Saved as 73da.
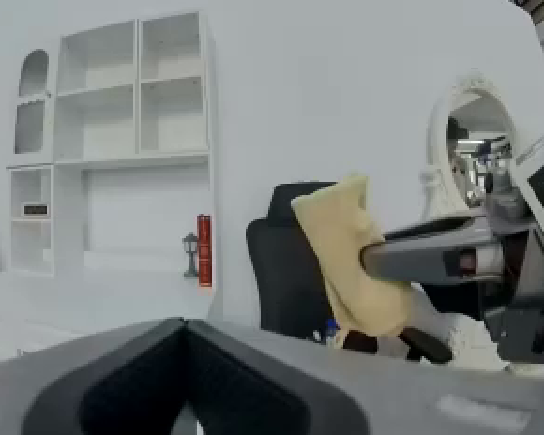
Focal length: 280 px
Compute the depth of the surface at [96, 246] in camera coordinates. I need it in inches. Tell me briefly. Somewhere near 48.0 in.
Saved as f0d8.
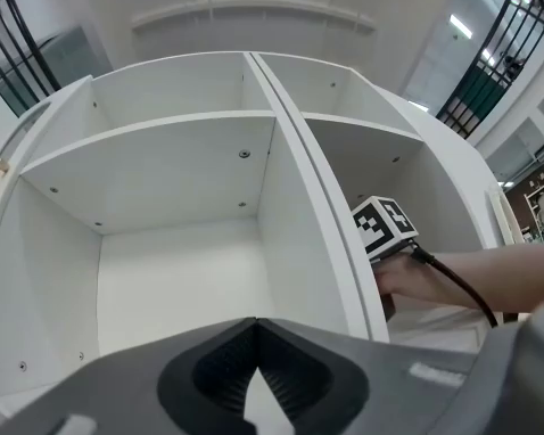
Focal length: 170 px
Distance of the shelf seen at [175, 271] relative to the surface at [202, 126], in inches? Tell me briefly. That's roughly 10.7 in.
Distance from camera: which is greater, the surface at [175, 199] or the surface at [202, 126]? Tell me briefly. That's the surface at [175, 199].
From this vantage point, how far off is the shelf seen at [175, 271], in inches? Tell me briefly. It's about 11.8 in away.
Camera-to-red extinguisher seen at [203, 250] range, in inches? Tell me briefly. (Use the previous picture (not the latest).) Close to 41.1 in.
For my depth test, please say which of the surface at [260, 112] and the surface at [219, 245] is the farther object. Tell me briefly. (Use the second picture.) Probably the surface at [219, 245].
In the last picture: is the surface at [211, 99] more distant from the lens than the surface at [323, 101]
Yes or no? No.
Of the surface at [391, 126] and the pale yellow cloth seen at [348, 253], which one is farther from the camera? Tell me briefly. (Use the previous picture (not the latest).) Looks like the surface at [391, 126].
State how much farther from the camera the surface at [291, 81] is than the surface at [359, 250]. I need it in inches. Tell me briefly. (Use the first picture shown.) 37.5 in behind.
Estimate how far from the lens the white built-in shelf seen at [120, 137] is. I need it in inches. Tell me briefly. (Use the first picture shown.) Approximately 46.2 in.
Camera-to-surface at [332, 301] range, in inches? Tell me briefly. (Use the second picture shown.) Depth: 4.5 in.
